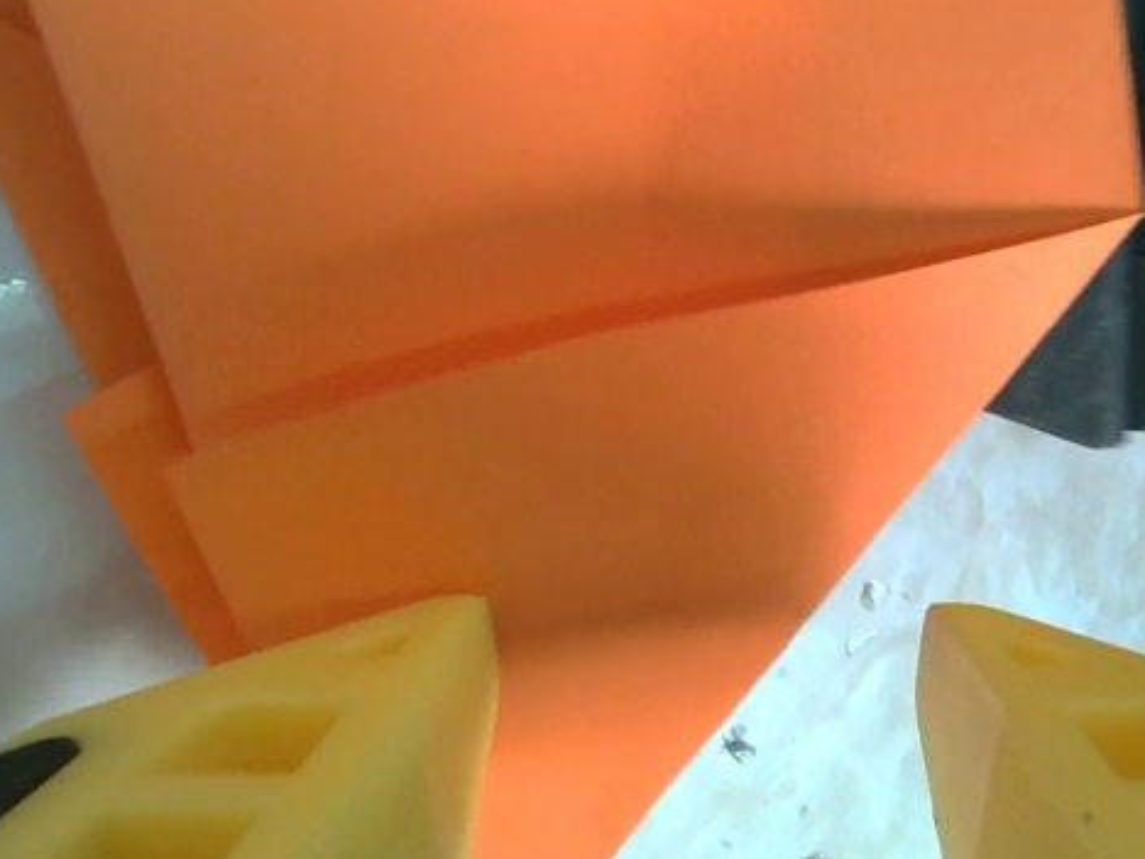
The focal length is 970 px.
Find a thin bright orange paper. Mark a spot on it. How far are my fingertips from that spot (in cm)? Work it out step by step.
Where the fingertips would meet: at (709, 646), depth ~ 9.4 cm
Thin bright orange paper: at (600, 104), depth ~ 8.1 cm
Ahead = object depth - fingertip depth = 8.1 - 9.4 = -1.3 cm
Right of the fingertips ~ -0.9 cm
Down from the fingertips ~ -5.0 cm
Straight-line distance = sqrt(ahead**2 + right**2 + down**2) = sqrt((-1.3)**2 + (-0.9)**2 + (-5.0)**2) = 5.2 cm
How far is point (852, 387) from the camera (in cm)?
8.9
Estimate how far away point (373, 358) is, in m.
0.084
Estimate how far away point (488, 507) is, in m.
0.088
